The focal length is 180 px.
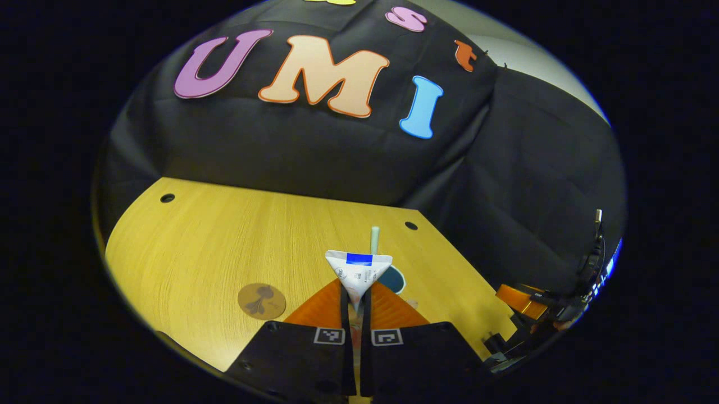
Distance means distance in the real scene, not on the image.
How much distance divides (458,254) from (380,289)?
0.599 meters

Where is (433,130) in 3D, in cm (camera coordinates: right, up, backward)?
(28.8, 33.0, -58.9)

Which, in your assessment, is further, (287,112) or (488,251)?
(488,251)

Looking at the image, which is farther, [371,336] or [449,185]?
[449,185]

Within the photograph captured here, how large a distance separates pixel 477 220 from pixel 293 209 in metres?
0.768

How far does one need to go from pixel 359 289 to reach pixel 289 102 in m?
0.506

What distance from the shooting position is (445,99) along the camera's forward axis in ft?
1.712

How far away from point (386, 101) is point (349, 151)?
22.7 centimetres

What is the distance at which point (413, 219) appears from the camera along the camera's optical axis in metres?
0.734

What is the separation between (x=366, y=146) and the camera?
1.826 feet

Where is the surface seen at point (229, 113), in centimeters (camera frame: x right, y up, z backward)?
(-34.8, 28.3, -32.5)

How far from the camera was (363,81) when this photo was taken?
41.0cm

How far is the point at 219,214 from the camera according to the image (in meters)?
0.380

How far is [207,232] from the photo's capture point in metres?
0.313

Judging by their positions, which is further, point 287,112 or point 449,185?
point 449,185

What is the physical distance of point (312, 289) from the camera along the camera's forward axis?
0.310 metres

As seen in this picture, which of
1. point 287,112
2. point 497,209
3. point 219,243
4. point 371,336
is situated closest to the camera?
point 371,336

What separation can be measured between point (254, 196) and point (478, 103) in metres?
1.031

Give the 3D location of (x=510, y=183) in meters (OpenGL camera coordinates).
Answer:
(0.695, 0.119, -0.595)

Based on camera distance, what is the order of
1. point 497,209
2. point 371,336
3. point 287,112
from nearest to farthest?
point 371,336
point 287,112
point 497,209

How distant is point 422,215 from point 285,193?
0.591m

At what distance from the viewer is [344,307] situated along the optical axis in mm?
89

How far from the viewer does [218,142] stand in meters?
0.364
